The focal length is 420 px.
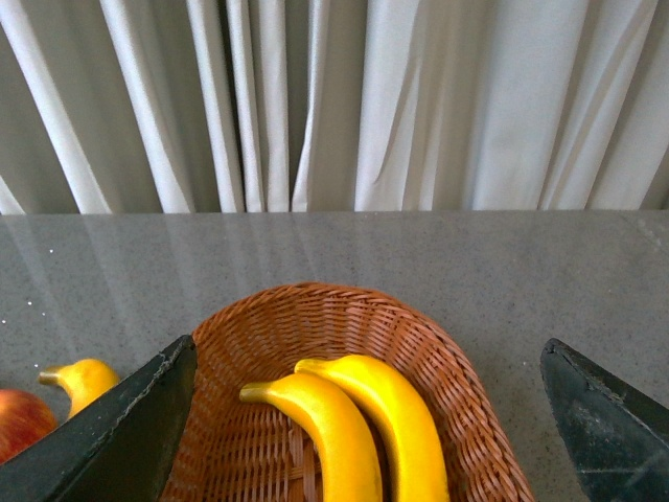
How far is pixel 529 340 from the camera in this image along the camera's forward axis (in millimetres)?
424

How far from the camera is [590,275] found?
1.685 feet

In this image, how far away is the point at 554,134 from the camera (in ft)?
1.861

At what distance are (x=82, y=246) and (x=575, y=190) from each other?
0.734m

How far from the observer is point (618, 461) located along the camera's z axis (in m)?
0.076

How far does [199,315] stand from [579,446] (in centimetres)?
43.0

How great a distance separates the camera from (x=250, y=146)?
0.601m

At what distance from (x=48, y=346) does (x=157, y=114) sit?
0.332 m

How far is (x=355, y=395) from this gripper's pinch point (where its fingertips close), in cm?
23.3

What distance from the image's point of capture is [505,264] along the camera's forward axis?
1.764ft

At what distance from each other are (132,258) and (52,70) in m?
0.268

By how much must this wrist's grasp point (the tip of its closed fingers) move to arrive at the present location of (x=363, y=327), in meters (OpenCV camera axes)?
(0.019, 0.044, 0.286)

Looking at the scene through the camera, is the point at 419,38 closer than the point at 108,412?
No

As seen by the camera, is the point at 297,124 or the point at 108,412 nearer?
the point at 108,412

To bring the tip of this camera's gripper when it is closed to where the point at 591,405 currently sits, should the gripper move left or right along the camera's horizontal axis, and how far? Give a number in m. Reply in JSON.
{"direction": "right", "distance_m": 0.043}

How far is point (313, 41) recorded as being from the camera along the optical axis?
50.8 cm

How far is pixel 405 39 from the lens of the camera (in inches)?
19.39

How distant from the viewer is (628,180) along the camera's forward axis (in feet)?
2.027

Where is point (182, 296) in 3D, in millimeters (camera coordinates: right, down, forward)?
(-181, 48, 493)

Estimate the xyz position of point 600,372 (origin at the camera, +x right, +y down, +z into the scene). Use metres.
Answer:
(0.054, 0.024, 0.084)

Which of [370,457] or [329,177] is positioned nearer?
[370,457]

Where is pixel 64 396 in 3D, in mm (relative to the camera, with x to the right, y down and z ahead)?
(-244, 127, 372)

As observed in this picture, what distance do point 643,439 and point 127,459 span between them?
89mm

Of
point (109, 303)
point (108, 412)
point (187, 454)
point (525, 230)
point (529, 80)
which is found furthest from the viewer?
point (525, 230)

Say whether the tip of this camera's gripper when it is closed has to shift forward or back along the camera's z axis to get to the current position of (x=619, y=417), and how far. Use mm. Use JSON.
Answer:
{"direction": "back", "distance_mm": 25}

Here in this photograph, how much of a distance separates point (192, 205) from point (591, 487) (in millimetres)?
674

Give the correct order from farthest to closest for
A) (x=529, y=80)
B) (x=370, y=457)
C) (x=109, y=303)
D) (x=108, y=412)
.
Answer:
(x=529, y=80), (x=109, y=303), (x=370, y=457), (x=108, y=412)
